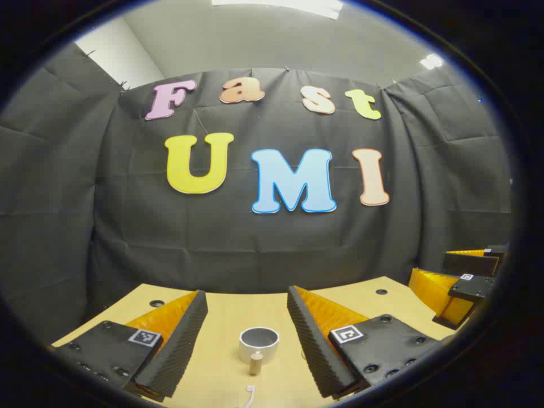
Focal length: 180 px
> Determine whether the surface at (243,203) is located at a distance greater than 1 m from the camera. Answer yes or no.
no
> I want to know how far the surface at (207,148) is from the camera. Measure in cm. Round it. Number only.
68
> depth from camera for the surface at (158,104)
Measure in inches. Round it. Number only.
26
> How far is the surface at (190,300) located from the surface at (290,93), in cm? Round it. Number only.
94
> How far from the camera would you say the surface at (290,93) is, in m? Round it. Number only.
0.72
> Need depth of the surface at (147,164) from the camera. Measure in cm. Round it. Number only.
64
